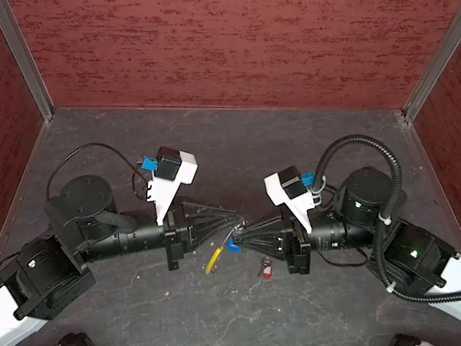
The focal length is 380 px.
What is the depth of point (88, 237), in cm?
43.6
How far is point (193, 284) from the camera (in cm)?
88.0
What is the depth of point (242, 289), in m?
0.88
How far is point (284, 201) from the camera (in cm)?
49.7
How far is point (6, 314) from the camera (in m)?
0.42
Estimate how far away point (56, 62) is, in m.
1.13
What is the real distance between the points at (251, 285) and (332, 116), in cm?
62.5
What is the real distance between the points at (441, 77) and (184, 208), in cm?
100.0
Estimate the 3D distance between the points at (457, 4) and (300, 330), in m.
0.91
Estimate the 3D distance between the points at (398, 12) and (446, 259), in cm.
74.5
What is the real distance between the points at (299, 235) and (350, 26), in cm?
72.6
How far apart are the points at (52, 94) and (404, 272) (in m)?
1.12
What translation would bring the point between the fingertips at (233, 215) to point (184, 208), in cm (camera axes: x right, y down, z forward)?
-6.5, -1.5, -3.7
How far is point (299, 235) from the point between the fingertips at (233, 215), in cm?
9.4
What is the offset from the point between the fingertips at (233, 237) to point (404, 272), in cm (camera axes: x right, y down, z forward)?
21.1, 2.5, -8.0
